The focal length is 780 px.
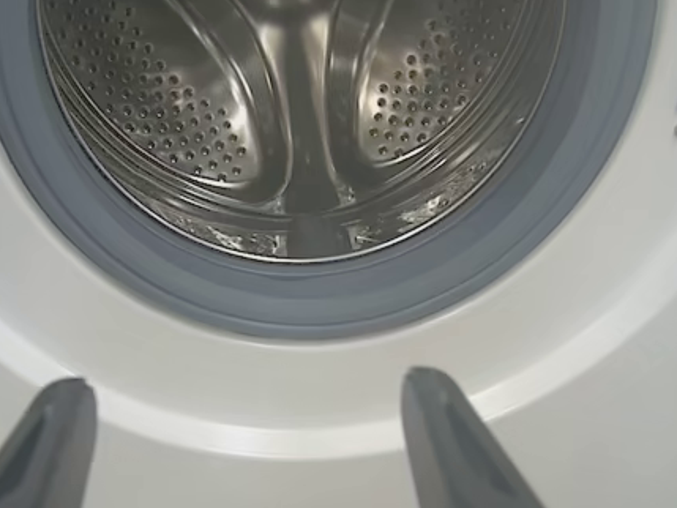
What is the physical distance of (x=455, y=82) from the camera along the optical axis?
0.403m

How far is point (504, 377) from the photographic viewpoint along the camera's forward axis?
18.50 inches

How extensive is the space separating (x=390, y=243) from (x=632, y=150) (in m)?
0.130

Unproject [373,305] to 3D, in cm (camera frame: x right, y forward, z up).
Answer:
(1.9, 44.3, -2.9)

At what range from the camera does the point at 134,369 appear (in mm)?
438

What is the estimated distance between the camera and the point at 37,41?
34.1 centimetres

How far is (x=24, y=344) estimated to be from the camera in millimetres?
415

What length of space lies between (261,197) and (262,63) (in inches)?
2.87

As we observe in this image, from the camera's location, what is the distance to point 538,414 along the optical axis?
0.469 metres

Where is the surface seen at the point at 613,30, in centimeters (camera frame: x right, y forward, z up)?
(12.4, 36.7, 10.2)

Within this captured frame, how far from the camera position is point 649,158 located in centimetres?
40.8

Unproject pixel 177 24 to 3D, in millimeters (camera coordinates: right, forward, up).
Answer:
(-80, 381, 114)

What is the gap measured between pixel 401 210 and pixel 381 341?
0.079 meters

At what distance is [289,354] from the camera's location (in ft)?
1.491

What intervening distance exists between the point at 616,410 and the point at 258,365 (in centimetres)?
21.0

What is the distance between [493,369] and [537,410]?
0.112 feet

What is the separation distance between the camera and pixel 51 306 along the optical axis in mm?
408
